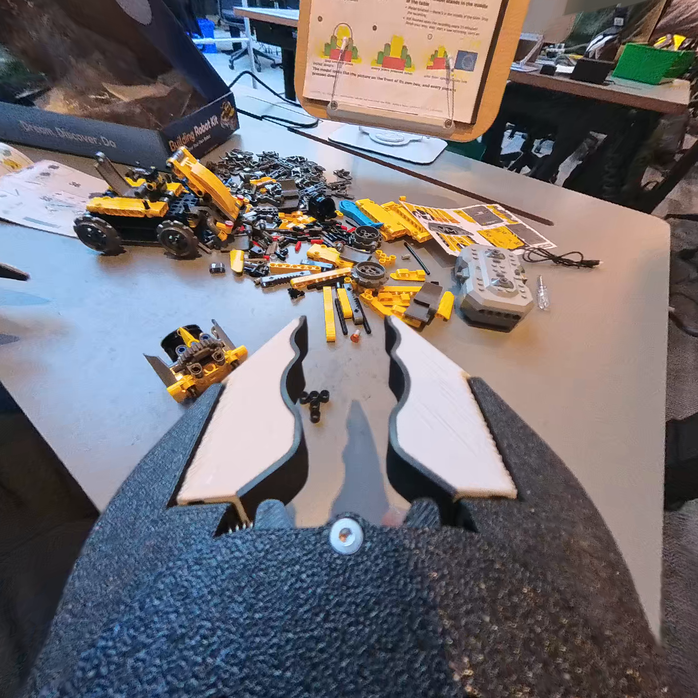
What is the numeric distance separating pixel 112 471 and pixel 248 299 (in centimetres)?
17.4

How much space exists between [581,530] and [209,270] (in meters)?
0.34

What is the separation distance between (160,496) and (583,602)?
7.9 centimetres

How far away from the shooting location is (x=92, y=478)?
0.18 meters

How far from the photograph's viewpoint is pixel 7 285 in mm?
276

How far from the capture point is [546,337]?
292 millimetres

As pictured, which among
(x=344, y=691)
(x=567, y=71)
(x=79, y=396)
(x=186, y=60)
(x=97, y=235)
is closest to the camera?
(x=344, y=691)

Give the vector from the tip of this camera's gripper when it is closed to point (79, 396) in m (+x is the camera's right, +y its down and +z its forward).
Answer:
(-0.197, 0.049, 0.061)

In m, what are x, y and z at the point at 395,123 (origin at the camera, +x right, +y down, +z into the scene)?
(0.078, -0.377, 0.490)

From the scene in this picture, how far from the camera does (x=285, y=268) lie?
0.32m

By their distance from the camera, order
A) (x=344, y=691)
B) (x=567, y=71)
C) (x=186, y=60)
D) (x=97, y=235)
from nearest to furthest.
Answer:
(x=344, y=691) < (x=97, y=235) < (x=186, y=60) < (x=567, y=71)

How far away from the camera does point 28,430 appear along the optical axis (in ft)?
0.94

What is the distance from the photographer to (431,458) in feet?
0.23

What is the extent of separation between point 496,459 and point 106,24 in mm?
729

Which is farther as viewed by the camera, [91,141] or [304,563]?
[91,141]

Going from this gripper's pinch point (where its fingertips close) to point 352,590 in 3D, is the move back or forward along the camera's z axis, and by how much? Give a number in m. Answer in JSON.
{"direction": "back", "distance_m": 0.108}

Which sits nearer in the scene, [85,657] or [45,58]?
[85,657]

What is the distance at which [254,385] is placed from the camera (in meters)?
0.09

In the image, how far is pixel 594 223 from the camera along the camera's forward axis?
0.46 meters

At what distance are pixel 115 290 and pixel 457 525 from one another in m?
0.35

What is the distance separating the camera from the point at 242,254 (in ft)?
1.06

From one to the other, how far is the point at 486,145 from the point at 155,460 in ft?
8.08

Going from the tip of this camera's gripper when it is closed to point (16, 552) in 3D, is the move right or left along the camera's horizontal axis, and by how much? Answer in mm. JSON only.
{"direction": "left", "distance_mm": 248}

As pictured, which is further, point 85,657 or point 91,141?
point 91,141

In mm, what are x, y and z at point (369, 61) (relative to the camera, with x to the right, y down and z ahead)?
(34, -462, 471)

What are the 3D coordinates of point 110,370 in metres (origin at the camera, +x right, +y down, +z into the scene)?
(-0.187, 0.017, 0.229)

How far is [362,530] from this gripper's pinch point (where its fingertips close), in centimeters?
11.0
